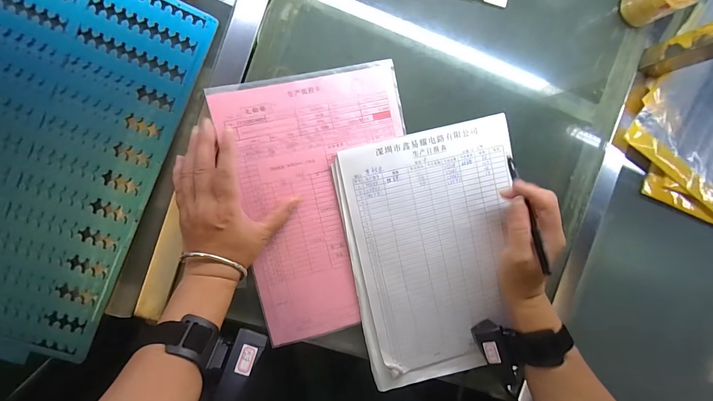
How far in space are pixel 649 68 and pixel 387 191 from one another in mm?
399

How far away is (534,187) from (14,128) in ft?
1.806

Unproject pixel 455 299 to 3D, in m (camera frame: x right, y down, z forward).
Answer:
(0.126, 0.126, 0.413)

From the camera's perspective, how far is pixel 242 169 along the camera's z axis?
0.369 metres

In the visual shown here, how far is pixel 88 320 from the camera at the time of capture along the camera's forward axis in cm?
35.7

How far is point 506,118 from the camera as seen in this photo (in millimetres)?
404

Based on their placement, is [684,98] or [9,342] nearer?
[9,342]

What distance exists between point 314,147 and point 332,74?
8.7 centimetres

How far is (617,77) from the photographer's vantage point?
1.421ft

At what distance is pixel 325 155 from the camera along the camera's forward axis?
1.255ft

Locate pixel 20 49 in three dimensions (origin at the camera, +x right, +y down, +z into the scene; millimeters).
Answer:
(-340, -152, 328)

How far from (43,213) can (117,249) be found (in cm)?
8.0

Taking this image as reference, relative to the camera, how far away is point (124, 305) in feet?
1.185

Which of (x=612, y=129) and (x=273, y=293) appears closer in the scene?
(x=273, y=293)

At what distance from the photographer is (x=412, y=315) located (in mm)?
405

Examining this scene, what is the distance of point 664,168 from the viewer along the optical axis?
1.452 feet

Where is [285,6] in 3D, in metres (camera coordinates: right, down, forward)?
(-0.082, -0.221, 0.369)

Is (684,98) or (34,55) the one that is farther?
(684,98)

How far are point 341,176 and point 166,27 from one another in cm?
24.5

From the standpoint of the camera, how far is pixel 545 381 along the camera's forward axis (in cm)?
35.6

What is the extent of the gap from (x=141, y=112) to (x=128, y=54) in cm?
6.1
